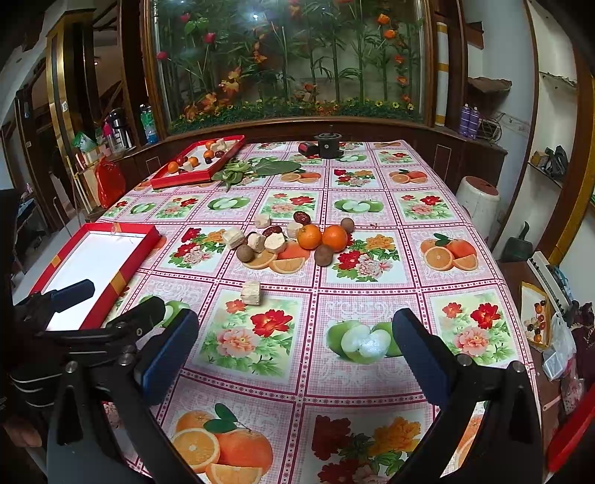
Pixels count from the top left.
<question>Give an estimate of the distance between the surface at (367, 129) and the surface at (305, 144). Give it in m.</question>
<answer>0.696 metres</answer>
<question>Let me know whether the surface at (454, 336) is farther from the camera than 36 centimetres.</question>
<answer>no</answer>
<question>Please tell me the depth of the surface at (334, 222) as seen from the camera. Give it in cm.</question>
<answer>30.2 centimetres</answer>
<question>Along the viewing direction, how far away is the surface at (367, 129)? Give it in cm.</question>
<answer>101.5 centimetres</answer>
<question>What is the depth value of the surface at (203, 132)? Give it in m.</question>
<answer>1.081 metres</answer>
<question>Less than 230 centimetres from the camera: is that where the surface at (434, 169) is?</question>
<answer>yes</answer>
